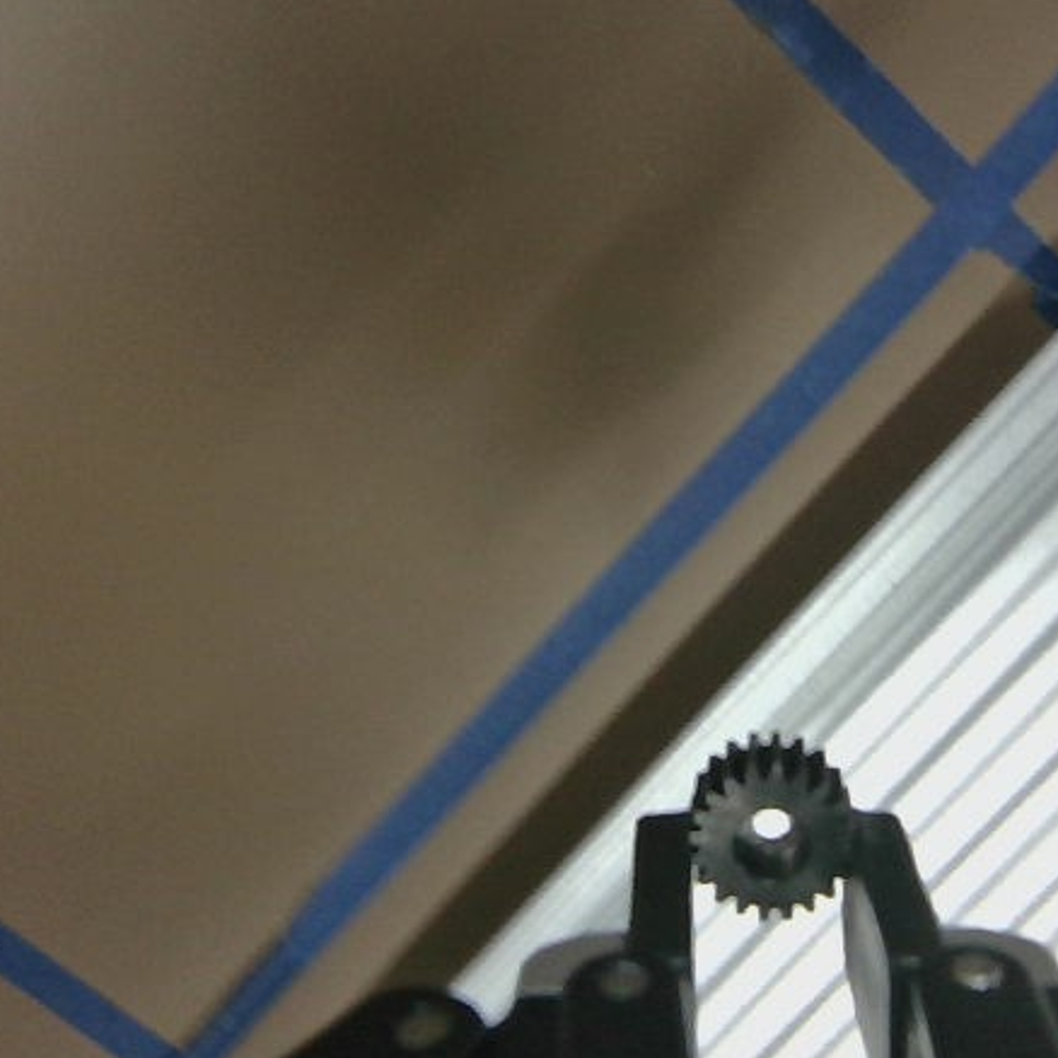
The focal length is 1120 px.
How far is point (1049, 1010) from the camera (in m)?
0.112
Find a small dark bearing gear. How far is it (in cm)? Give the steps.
Location: (771, 807)
Edge pixels: (771, 737), (771, 911)
Span in pixels = 911 - 737 = 174 px
Actual span ~ 2.3 cm
Distance from the camera = focal length * actual span / span in pixels = 1120 * 2.3 / 174 = 14.8 cm
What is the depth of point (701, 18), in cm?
19.9
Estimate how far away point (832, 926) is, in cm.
23.2
